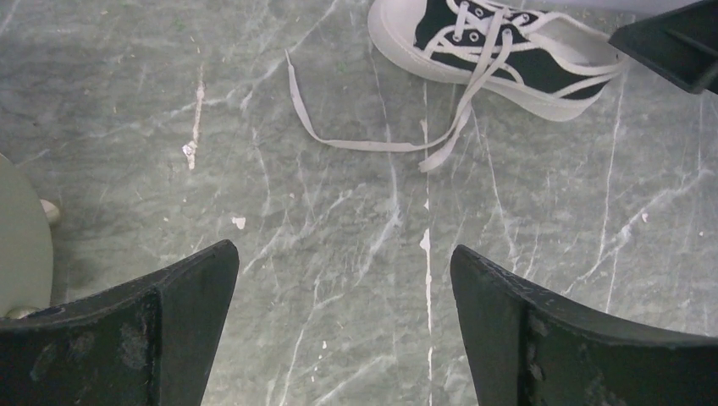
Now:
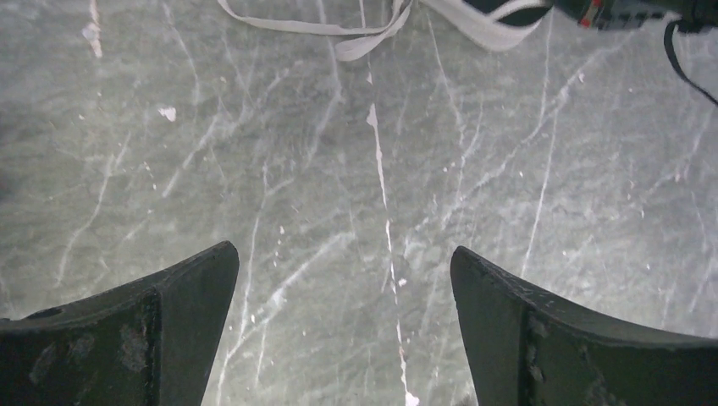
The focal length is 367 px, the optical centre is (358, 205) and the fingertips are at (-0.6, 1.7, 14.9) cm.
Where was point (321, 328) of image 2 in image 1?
out of view
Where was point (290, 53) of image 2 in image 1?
[355, 176]
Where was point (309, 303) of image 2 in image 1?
out of view
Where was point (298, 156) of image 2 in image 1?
[350, 273]
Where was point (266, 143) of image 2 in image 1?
[321, 257]
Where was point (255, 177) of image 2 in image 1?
[306, 289]
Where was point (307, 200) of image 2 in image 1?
[353, 318]
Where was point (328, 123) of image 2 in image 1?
[383, 244]
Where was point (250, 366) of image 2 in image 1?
out of view
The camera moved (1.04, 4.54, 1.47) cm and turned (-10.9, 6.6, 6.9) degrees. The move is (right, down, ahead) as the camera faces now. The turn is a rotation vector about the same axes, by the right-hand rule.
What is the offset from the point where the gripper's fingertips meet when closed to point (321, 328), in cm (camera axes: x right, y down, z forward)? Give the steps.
Same point in image 1: out of view, so can't triangulate
Depth by eye ~ 34.2 cm
Right of the camera = (x - centre x) * depth / focal length = (321 - 358) * 34.2 / 367 = -3.4 cm
Down from the camera = (y - centre y) * depth / focal length = (328 - 205) * 34.2 / 367 = 11.5 cm
From the fingertips = (right, down, depth) - fingertips = (-3.4, 11.5, 34.2) - (-0.6, 1.7, 14.9) = (-2.8, 9.8, 19.3) cm
Between the fingers? no
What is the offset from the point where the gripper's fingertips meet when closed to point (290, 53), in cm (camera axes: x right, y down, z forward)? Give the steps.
Same point in image 1: (355, 176)
Lens distortion: small
Corrected for the turn = (355, 176) rotated by (10.9, -6.6, -6.9) degrees = (304, 107)
Parallax in y = 107 - 53 = 54 px
Pixels from centre = 107 - 205 = -98 px
Depth = (focal length * move down - pixels from centre * move ahead) / parallax = (367 * 4.54 - (-98) * 1.47) / 54 = (1666.18 - (-144.06)) / 54 = 1810.24 / 54 = 33.5 cm
Right of the camera = (x - centre x) * depth / focal length = (290 - 358) * 33.5 / 367 = -6.2 cm
Down from the camera = (y - centre y) * depth / focal length = (53 - 205) * 33.5 / 367 = -13.9 cm
From the fingertips = (right, down, depth) - fingertips = (-6.2, -13.9, 33.5) - (-0.6, 1.7, 14.9) = (-5.6, -15.6, 18.6) cm
Between the fingers? no
